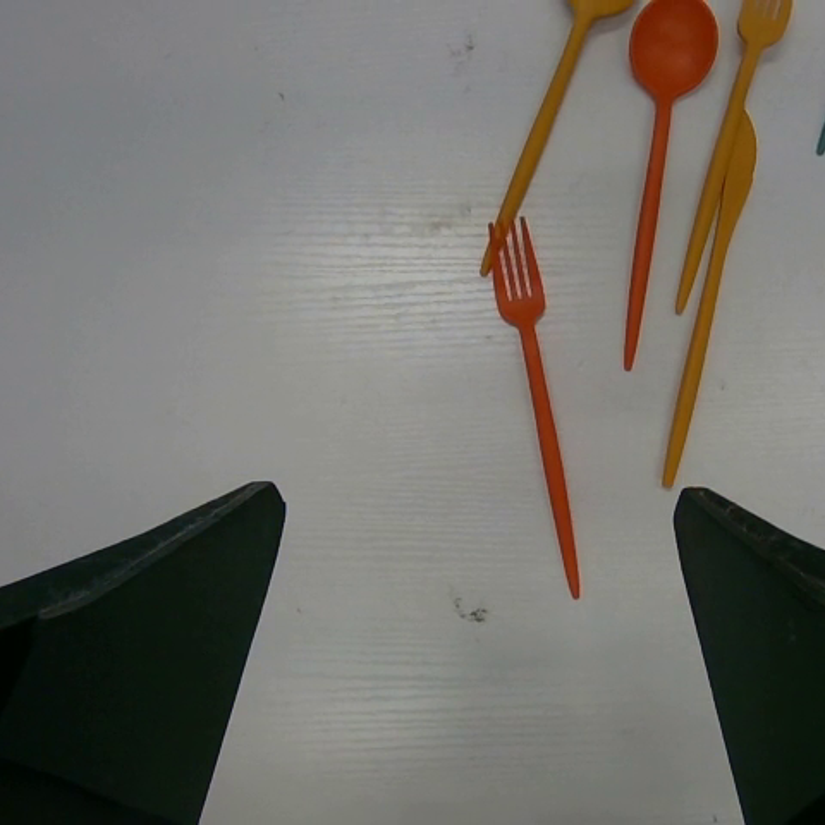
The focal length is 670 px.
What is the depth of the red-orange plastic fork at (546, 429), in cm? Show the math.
True size ≈ 17.1 cm
Opposite edges: (507, 234), (579, 593)
Apparent size = sqrt((579 - 507)^2 + (593 - 234)^2) = 366 px
Depth = focal length * true size / apparent size = 670 * 17.1 / 366 = 31.3 cm
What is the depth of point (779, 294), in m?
0.315
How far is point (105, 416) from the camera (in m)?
0.319
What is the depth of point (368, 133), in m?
0.323
